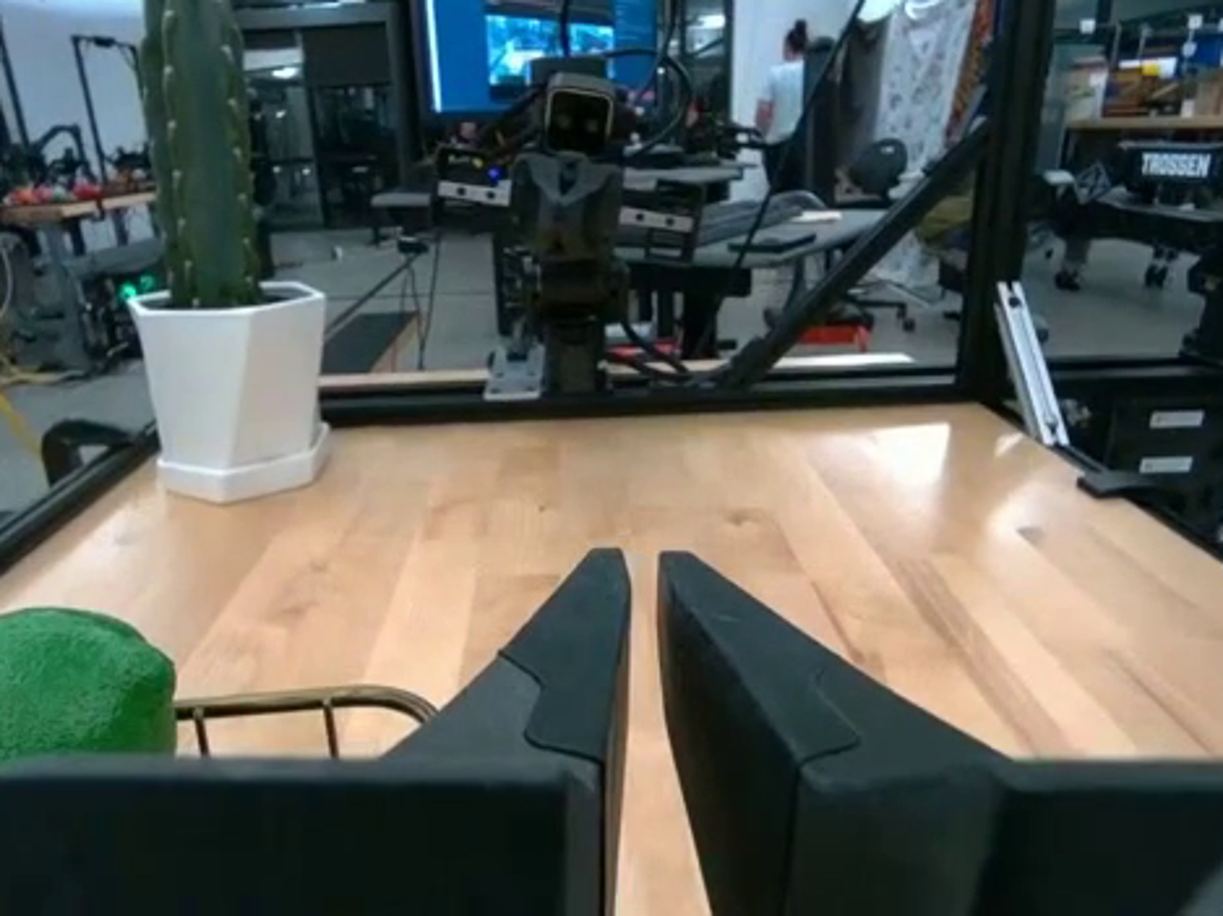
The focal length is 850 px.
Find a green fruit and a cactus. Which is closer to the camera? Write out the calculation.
Green fruit: pixel (50, 682), depth ≈ 14.8 cm
Cactus: pixel (191, 45), depth ≈ 53.0 cm
Compare the depths: 14.8 < 53.0
Closer: green fruit
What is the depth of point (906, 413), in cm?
73.2
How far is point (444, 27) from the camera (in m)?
1.375
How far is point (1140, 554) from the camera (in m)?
0.484
